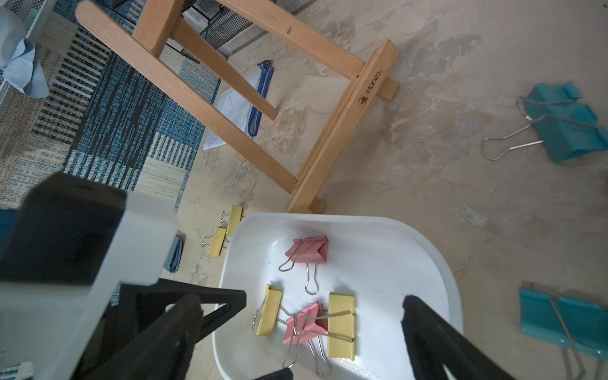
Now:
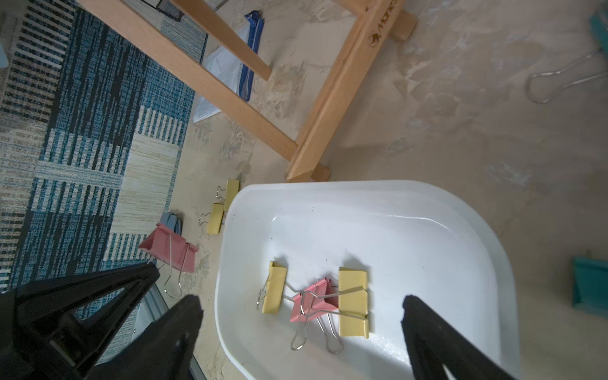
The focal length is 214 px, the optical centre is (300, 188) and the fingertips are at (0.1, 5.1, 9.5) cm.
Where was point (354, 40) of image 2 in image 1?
[347, 99]
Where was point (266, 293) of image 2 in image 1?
[262, 316]
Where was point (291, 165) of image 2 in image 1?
[291, 197]
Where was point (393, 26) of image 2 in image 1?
[379, 90]
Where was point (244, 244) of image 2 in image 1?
[244, 267]
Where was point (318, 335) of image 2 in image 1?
[308, 358]
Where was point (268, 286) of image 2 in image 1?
[264, 308]
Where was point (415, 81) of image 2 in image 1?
[397, 133]
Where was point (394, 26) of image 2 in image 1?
[380, 90]
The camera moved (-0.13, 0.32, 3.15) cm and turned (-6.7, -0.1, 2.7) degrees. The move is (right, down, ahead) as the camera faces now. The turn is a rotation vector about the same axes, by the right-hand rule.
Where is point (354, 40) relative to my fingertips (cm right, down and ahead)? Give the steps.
In image 1: (347, 99)
Lens distortion: small, but non-square pixels can throw off triangulation
Depth ≈ 18.2 cm
Right of the camera ≈ 4.6 cm
Down from the camera ≈ -11.8 cm
From the fingertips = (right, down, depth) - fingertips = (4.6, -11.8, 18.2) - (0.1, 5.1, 9.5) = (4.5, -16.9, 8.7) cm
If I closed now, would that point be between the fingertips? no
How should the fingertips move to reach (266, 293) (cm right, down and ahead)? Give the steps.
In image 1: (262, 316)
Lens distortion: small
Corrected for the turn = (262, 316) rotated by (6.7, 0.1, -2.7) degrees = (270, 286)
Shift in y = 286 - 293 = -7 px, too small to triangulate
Depth ≈ 25.0 cm
Right of the camera ≈ -3.9 cm
Down from the camera ≈ 11.5 cm
From the fingertips = (right, down, depth) - fingertips = (-3.9, 11.5, 25.0) - (0.1, 5.1, 9.5) = (-4.0, 6.4, 15.5) cm
If I closed now, would that point be between the fingertips? no
